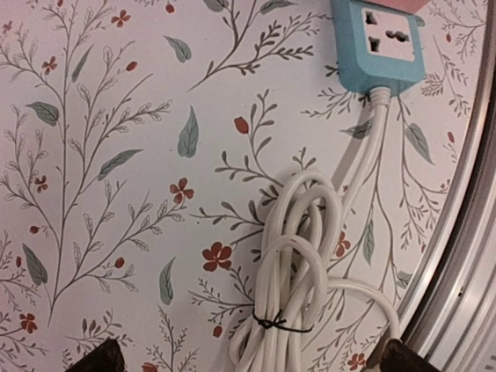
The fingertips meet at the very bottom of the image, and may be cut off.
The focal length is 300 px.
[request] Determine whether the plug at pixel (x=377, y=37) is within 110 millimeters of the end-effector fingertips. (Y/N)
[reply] N
